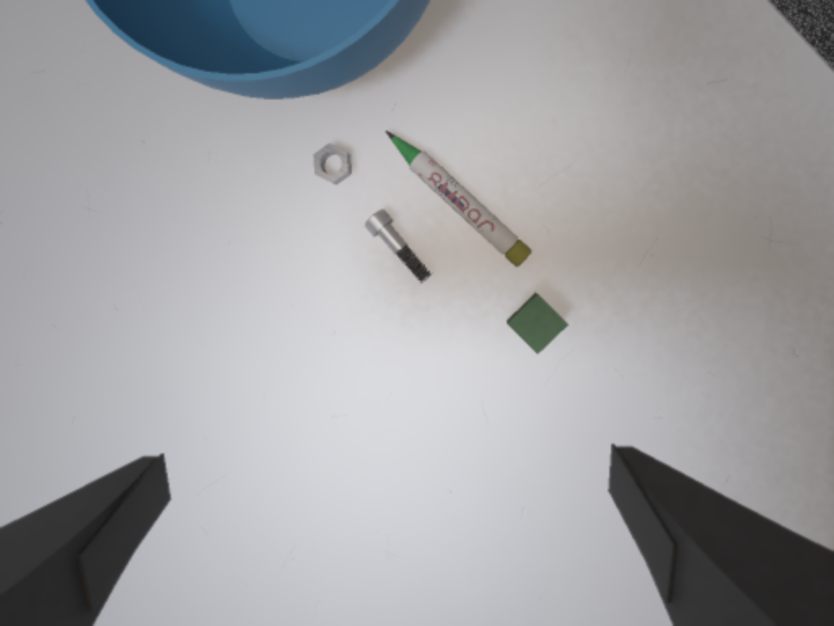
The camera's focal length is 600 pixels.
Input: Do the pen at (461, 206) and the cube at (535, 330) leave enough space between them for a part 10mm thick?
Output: Yes.
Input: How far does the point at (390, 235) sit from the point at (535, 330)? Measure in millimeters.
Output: 78mm.
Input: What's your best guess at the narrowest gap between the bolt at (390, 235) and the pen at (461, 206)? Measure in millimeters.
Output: 21mm.
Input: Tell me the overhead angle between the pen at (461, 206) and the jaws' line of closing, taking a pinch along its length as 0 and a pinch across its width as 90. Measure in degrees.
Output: 44°.
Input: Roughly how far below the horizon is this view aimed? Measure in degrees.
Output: 81°.
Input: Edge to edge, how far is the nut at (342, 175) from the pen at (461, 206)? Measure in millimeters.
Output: 20mm.
